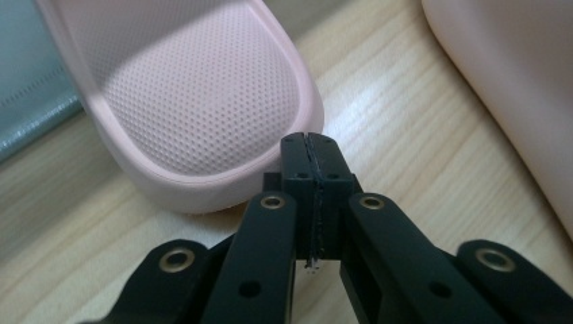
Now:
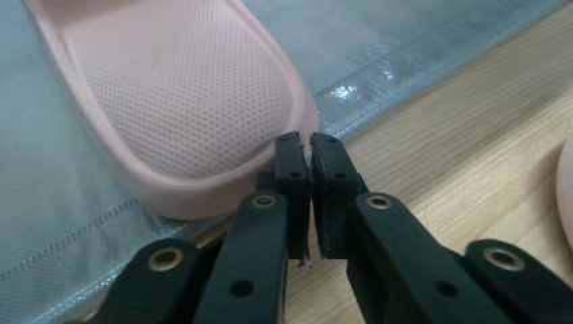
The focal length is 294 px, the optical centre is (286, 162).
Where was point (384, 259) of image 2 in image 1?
on the gripper
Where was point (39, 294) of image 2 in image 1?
[36, 108]
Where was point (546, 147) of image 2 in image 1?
out of view
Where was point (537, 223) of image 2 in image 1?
[411, 23]
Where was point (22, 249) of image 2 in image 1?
[15, 85]
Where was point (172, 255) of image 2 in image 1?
on the gripper
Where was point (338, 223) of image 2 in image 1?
on the gripper
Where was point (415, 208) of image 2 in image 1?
[320, 25]
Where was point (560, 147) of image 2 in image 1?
out of view
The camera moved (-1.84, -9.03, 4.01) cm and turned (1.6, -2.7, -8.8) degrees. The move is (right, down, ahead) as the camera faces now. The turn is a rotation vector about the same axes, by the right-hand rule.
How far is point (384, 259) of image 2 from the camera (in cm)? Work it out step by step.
Match in image 1: it moves with the camera, so can't triangulate
Depth ≈ 5.7 cm
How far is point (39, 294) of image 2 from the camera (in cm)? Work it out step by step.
Match in image 1: (36, 108)
Lens distortion: small
Without the rotation = (36, 108) rotated by (-1.6, 2.7, 8.8) degrees = (70, 83)
Parallax in y = 83 - 294 = -211 px
Pixels from centre = 83 - 162 = -79 px
Depth = (focal length · move down - pixels from centre · move ahead) / parallax = (294 · (-9.03) - (-79) · 4.01) / (-211) = (-2654.82 - (-316.79)) / (-211) = -2338.03 / (-211) = 11.1 cm
